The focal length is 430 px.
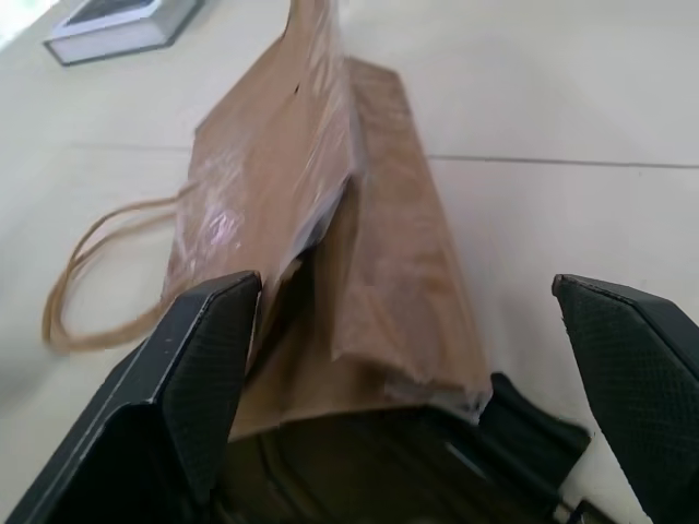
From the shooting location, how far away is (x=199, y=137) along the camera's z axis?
0.259 metres

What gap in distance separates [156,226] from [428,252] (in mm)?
182

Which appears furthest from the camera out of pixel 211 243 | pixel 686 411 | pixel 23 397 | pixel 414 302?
pixel 23 397

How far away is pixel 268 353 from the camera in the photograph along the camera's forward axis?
0.098m

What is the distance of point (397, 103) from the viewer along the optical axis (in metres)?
0.202

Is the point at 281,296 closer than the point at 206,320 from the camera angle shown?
No

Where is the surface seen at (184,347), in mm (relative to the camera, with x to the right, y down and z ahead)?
(-24, 13, 64)

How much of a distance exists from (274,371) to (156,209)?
0.187 m

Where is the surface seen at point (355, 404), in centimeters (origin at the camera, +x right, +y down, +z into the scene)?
(0.3, 3.2, 9.5)

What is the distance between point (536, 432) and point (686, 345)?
0.059m

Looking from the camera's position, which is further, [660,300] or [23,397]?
[23,397]

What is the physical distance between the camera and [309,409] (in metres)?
0.095

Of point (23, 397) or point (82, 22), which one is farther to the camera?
point (82, 22)

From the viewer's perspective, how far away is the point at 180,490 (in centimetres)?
6.3

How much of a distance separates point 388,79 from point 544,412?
0.180m

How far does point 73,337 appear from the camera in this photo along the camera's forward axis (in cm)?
21.5

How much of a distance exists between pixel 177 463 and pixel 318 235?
0.051 m

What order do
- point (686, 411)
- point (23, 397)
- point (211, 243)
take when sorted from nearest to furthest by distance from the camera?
point (686, 411) → point (211, 243) → point (23, 397)

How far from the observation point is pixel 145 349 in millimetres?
64

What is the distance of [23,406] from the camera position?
0.659ft

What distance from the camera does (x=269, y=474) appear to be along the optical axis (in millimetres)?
131

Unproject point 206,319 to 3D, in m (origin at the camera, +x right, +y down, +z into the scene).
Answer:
(-0.023, 0.009, 0.071)

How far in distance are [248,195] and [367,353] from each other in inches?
3.46
